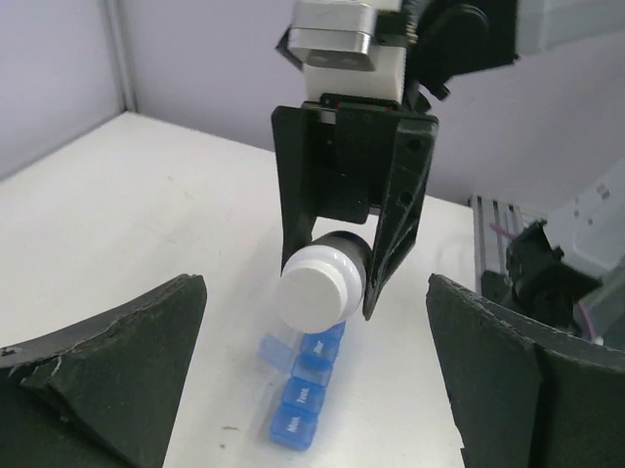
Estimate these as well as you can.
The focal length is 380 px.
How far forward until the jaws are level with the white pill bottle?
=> 29 mm
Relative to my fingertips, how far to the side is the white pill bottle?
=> Right: 3 mm
